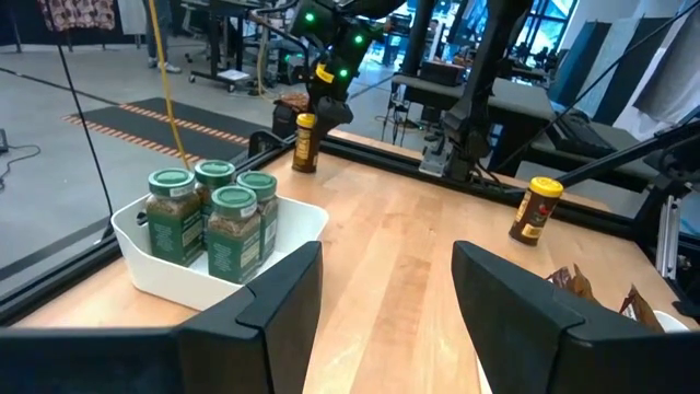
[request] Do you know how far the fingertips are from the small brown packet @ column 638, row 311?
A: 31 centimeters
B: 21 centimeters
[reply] A: 31 centimeters
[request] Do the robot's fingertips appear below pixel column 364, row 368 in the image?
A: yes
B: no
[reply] B: no
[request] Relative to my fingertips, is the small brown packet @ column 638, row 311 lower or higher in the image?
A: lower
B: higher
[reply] A: lower
